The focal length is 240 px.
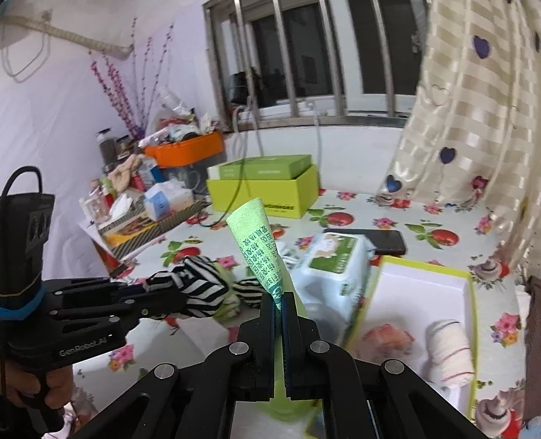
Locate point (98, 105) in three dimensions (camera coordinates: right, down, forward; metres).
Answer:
(-0.863, -0.597, 0.873)

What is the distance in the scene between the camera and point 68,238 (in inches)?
34.98

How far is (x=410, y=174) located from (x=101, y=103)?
1.341m

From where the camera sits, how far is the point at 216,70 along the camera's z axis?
719 millimetres

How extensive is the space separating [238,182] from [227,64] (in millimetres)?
524

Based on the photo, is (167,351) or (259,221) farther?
(167,351)

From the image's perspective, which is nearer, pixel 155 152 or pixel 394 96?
pixel 394 96

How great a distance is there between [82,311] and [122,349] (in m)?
0.235

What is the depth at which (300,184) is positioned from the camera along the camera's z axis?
1.800 feet

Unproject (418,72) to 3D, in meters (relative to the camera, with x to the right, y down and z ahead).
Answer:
(0.399, -0.416, 0.470)

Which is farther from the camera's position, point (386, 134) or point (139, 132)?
point (139, 132)

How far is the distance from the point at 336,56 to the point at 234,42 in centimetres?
42.6

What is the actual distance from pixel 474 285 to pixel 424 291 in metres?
0.103

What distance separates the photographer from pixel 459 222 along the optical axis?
0.423 m

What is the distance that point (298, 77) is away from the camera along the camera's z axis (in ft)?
2.247

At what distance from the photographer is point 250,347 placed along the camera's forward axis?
0.076 m

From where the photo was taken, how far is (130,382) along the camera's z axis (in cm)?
22.2

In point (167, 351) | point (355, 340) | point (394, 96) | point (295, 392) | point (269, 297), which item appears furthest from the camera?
point (394, 96)

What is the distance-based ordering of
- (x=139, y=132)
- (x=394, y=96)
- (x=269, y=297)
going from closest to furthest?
(x=269, y=297), (x=394, y=96), (x=139, y=132)

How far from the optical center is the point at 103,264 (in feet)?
3.461

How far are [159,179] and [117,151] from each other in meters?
0.452

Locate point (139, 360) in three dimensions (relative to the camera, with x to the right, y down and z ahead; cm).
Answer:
(-18.7, 19.4, 25.6)

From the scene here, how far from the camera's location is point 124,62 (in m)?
0.830
